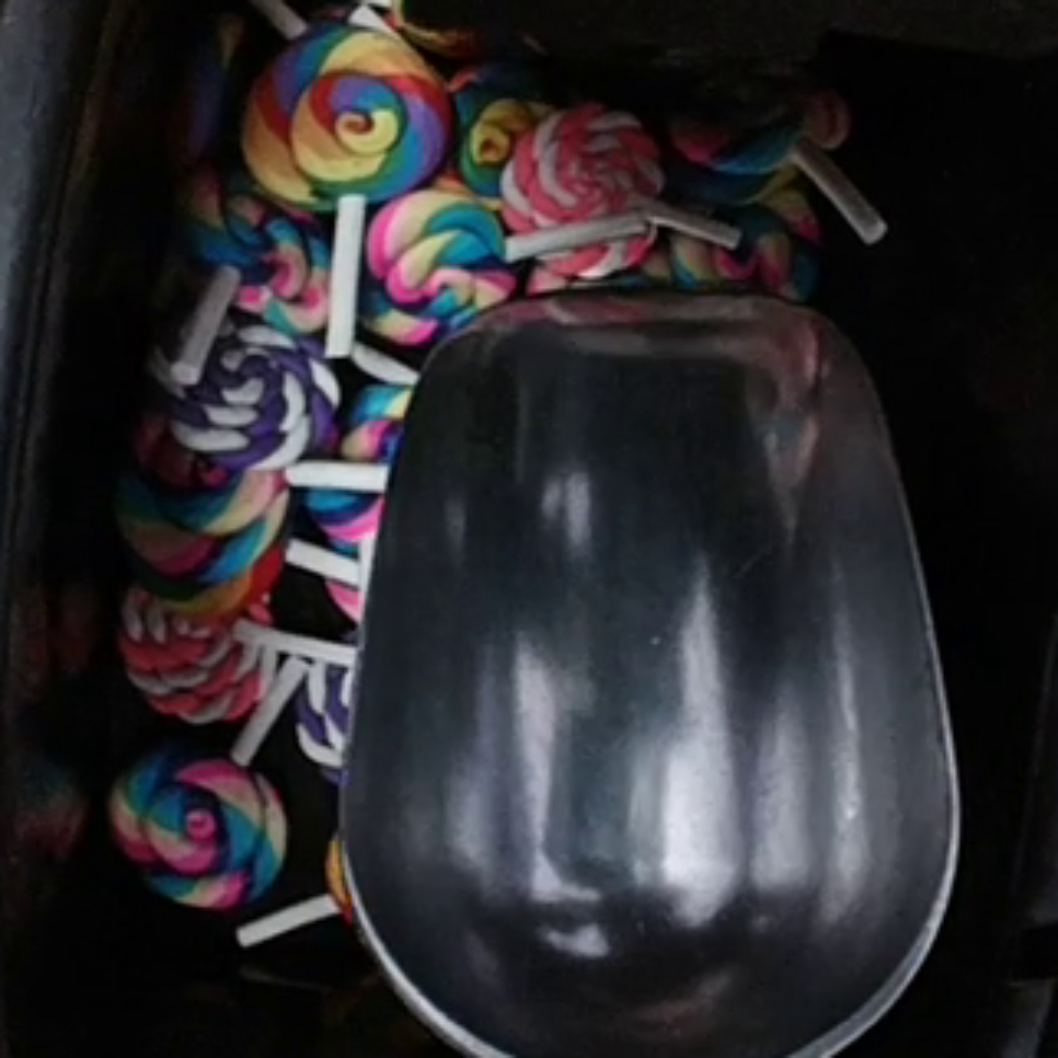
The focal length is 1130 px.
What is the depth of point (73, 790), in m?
0.117
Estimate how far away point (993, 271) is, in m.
0.129
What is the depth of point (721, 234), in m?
0.148
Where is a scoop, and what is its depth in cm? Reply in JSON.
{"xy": [655, 809], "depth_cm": 9.1}
